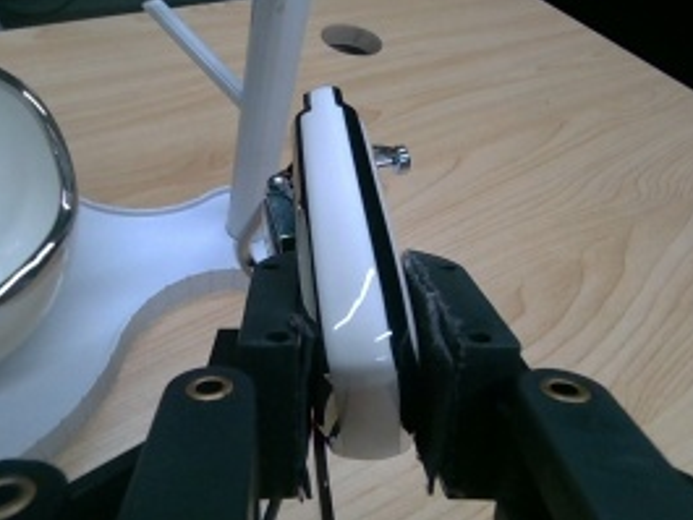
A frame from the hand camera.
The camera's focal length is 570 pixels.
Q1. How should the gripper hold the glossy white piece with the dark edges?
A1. Gently but firmly by its sides, to avoid scratches or slipping.

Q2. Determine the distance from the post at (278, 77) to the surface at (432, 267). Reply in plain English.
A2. The post at (278, 77) and the surface at (432, 267) are 132 millimetres apart.

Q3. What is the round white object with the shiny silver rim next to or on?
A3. It's on the white curved base.

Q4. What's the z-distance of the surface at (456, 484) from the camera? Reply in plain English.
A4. In this image, the depth of the surface at (456, 484) is roughly 82 millimetres.

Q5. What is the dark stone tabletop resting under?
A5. The tabletop has a light wood-grain look, not dark stone.

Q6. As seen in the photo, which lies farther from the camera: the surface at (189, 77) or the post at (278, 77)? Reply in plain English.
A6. Of the pair the surface at (189, 77) and the post at (278, 77), the one farther out is the surface at (189, 77).

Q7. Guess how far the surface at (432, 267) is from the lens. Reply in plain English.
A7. The camera sees the surface at (432, 267) at a depth of 100 millimetres.

